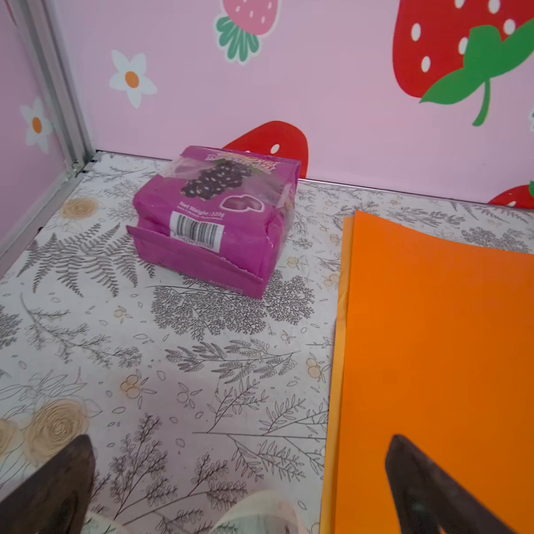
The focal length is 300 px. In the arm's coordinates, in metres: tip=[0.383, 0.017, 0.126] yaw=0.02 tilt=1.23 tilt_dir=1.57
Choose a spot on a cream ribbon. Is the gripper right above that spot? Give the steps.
Cream ribbon: pixel (258, 508)
Spot straight below the gripper: (229, 515)
Error right in the image ≈ 0.017 m
Error up in the image ≈ 0.003 m
Image right, in the arm's axes = (cos(yaw), sin(yaw)) = (cos(0.02), sin(0.02)) = (1.000, 0.020)
Image up, in the arm's axes = (-sin(yaw), cos(yaw)) = (-0.020, 1.000)
Move = error right × image right + error up × image up = 0.017 × (1.000, 0.020) + 0.003 × (-0.020, 1.000) = (0.017, 0.003) m
Goal = tip + move = (0.383, 0.017) + (0.017, 0.003) = (0.400, 0.020) m
Distance to move = √(0.017² + 0.003²) = 0.017 m
Lined up (within 0.02 m)? 0.017 < 0.02, so yes
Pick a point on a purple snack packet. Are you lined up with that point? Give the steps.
Purple snack packet: pixel (215, 221)
Spot straight below the gripper: (229, 515)
Error right in the image ≈ -0.019 m
Error up in the image ≈ 0.172 m
Image right, in the arm's axes = (cos(yaw), sin(yaw)) = (cos(0.02), sin(0.02)) = (1.000, 0.020)
Image up, in the arm's axes = (-sin(yaw), cos(yaw)) = (-0.020, 1.000)
Move = error right × image right + error up × image up = -0.019 × (1.000, 0.020) + 0.172 × (-0.020, 1.000) = (-0.022, 0.172) m
Goal = tip + move = (0.383, 0.017) + (-0.022, 0.172) = (0.361, 0.189) m
Distance to move = √((-0.022)² + 0.172²) = 0.173 m
Lined up (within 0.02 m)? 0.173 ≥ 0.02, so no
